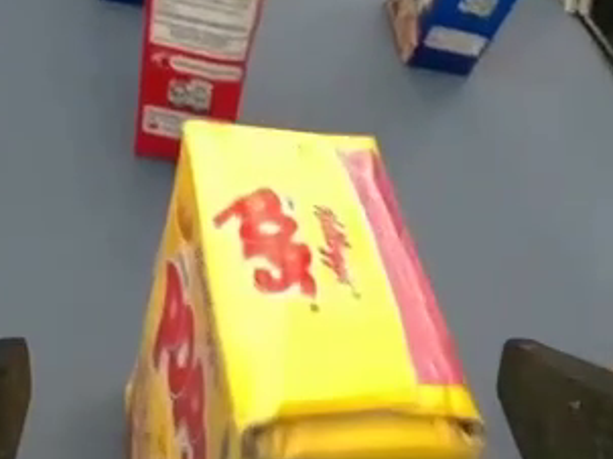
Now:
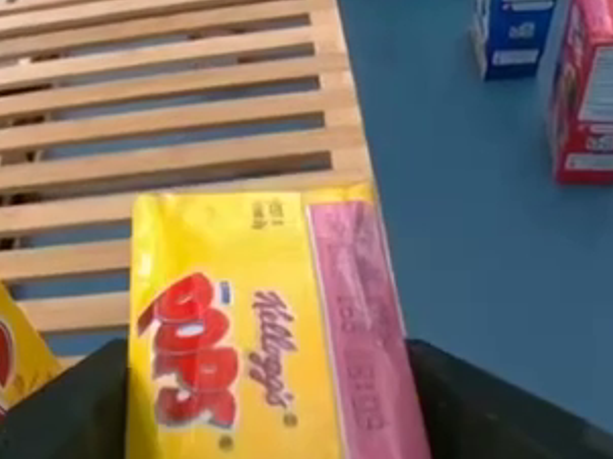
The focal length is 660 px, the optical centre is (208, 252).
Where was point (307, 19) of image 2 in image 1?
out of view
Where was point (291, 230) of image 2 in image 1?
moved
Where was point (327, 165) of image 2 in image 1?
out of view
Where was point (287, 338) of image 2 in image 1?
moved
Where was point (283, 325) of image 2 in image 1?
moved
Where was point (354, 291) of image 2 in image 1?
moved
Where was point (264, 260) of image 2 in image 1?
moved
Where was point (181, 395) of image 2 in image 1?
moved
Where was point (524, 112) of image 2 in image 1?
[133, 51]
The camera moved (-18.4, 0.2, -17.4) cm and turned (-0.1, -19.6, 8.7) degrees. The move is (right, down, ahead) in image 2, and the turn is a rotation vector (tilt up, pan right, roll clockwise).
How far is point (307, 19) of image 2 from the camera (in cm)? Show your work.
Match in image 1: out of view, so can't triangulate
Depth ≈ 35.3 cm
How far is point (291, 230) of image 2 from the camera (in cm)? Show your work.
Match in image 1: it moved, so can't triangulate
Depth ≈ 10.3 cm
